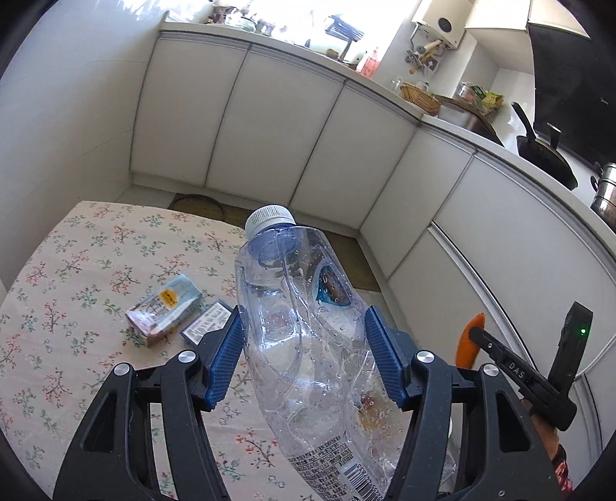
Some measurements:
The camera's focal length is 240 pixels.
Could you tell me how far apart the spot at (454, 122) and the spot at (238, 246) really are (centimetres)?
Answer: 90.7
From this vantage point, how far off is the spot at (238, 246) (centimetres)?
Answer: 47.7
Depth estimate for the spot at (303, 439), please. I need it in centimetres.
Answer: 10.2
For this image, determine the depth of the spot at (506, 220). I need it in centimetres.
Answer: 48.8
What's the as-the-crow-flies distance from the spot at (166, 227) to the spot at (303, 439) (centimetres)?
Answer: 44.8
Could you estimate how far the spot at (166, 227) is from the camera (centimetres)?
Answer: 41.6
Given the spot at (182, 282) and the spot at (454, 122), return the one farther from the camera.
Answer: spot at (454, 122)
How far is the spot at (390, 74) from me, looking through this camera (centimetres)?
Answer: 114.5
